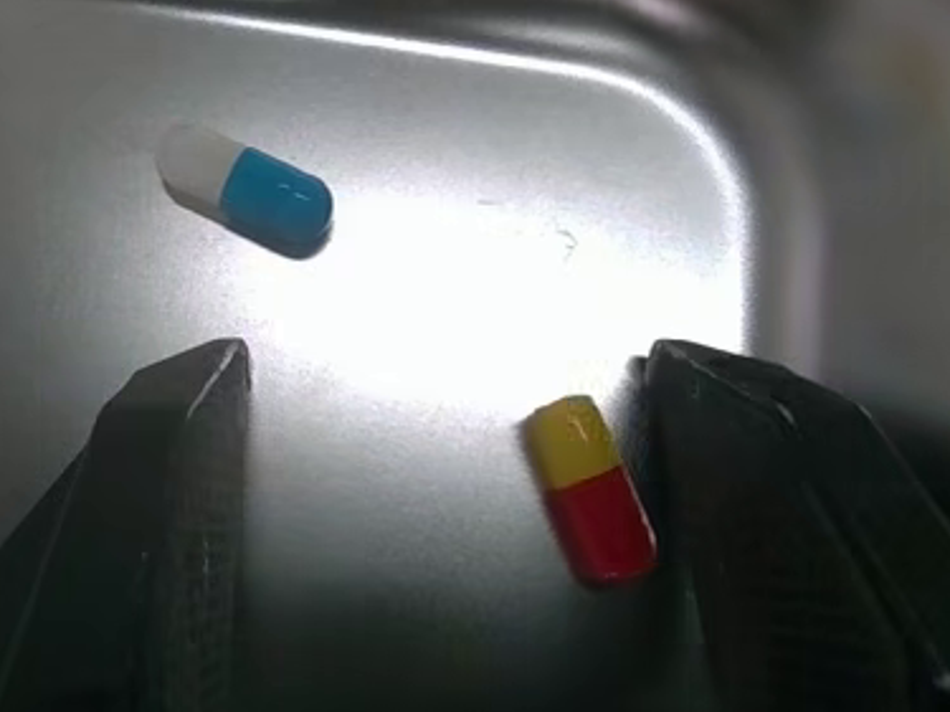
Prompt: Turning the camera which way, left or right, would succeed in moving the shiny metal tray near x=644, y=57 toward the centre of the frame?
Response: right

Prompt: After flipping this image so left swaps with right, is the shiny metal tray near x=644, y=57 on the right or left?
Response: left

